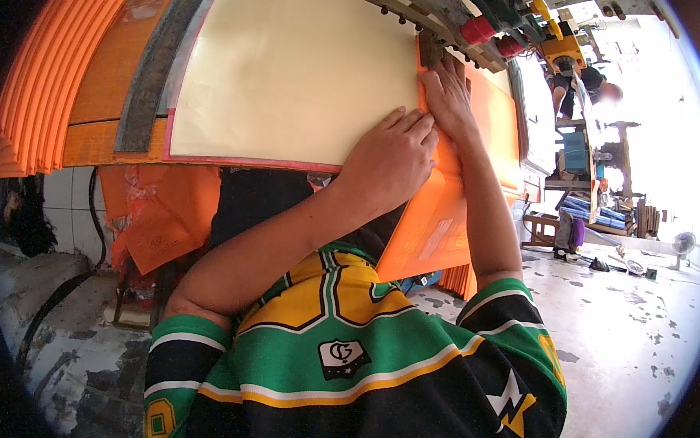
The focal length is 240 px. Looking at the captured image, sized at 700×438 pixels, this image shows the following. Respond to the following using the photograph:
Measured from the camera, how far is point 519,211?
224.7 cm

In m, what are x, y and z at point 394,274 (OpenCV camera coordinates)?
(0.085, 0.105, 0.448)

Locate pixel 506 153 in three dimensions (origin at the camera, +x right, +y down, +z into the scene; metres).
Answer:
(0.356, -0.147, 0.450)

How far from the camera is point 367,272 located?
1.229ft

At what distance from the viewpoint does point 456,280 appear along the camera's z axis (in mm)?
957

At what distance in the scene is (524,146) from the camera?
46.8 cm

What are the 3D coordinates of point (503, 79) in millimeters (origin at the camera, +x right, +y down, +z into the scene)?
(406, -369, 465)

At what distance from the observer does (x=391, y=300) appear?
0.294 m

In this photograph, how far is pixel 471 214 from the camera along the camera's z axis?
1.174ft

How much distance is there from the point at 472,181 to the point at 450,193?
4.4cm

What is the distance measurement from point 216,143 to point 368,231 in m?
0.297

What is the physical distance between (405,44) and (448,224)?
324mm

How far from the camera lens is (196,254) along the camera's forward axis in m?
0.259

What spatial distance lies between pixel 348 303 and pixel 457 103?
31.8 cm

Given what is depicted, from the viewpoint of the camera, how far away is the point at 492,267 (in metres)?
0.335

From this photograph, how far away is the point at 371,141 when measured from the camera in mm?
261
